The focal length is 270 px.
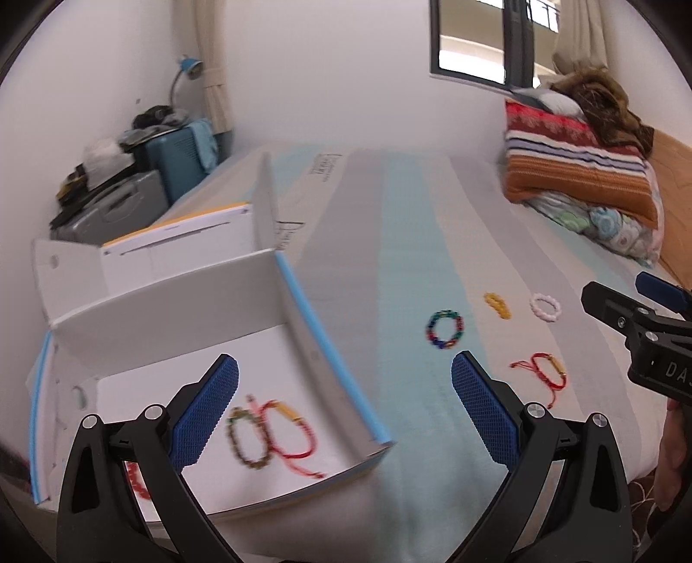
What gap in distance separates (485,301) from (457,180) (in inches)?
26.30

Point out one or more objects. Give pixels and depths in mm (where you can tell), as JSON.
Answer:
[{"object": "brown bead bracelet", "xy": [247, 442]}, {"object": "red cord bracelet", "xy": [292, 433]}, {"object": "open white box", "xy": [329, 360], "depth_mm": 187}]

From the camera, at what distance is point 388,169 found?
0.932 meters

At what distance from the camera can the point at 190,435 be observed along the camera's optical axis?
0.064 metres

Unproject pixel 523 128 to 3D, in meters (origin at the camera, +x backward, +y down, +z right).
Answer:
(-0.693, -0.580, 0.666)

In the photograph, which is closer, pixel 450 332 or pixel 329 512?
pixel 329 512

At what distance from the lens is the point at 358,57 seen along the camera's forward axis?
0.851 m

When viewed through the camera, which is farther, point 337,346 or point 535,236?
point 535,236

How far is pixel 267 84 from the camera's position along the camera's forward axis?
94.3 cm

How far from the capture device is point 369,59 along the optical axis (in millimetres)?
852

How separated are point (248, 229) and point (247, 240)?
22mm

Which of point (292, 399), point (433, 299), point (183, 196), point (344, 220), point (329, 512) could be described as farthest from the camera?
point (183, 196)

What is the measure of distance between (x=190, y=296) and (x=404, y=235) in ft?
1.472

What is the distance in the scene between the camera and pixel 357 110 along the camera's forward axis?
100.6 cm

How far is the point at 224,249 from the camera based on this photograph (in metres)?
0.465

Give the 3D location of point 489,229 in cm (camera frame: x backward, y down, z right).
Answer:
(-61.9, -14.8, 38.6)

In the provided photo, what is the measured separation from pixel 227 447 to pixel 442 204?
765mm

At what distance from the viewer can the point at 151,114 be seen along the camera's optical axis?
2.212 feet
